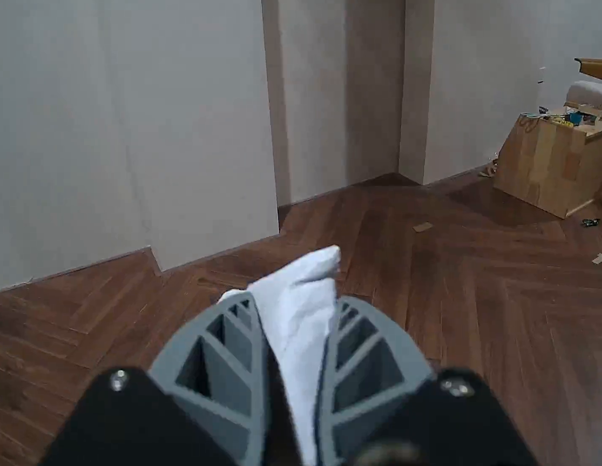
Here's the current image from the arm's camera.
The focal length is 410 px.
Question: From the camera, how far is the point at (69,119)?
Answer: approx. 4.3 ft

Question: camera to the point at (520,32) distance pls
Answer: approx. 6.3 ft

Question: Estimate how far from the lens the point at (428,295) is.
Answer: approx. 4.4 ft

Question: What's the z-distance of the point at (18,6) from the camera?
Answer: approx. 3.5 ft

Question: How far apart are the point at (203,276) and the point at (18,6) in real space, point to point?
Answer: approx. 3.5 ft

Question: If you measured from the camera, would the point at (444,379) or the point at (499,286) be closer?
Answer: the point at (444,379)

